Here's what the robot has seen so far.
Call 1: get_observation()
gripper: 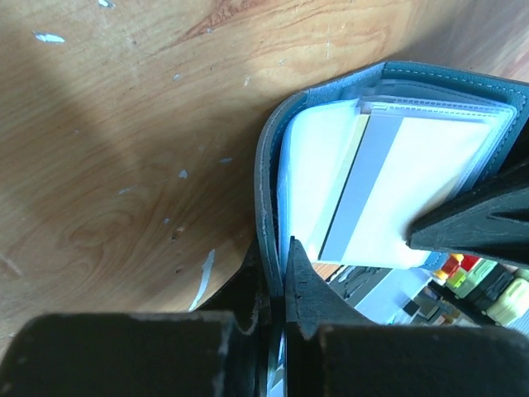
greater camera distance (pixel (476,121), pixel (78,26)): Pixel (476,121).
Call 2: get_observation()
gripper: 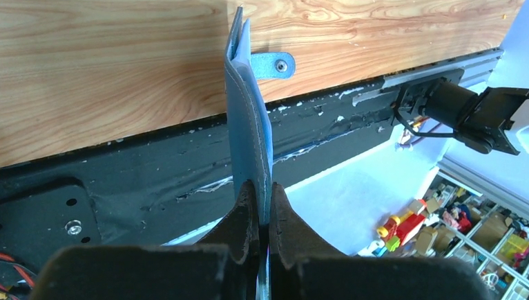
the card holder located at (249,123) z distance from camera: 11.3cm.
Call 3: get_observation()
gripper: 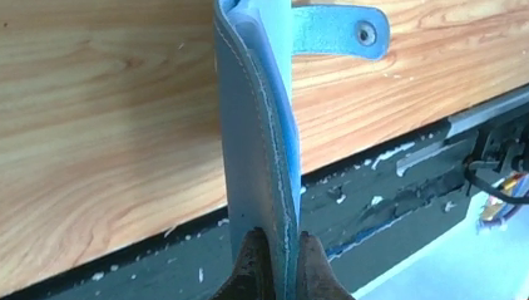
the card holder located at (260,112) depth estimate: 11.4cm.
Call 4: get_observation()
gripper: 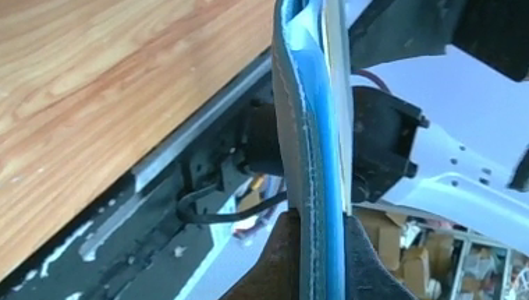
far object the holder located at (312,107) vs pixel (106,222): Pixel (106,222).
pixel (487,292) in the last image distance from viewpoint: 467.6cm.
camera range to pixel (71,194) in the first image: 8.1cm.
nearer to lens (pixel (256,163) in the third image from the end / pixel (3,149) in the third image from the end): Pixel (256,163) in the third image from the end.
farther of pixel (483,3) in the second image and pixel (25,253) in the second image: Pixel (483,3) in the second image.
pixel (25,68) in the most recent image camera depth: 30.8cm.
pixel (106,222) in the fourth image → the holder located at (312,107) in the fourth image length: 31.2cm.
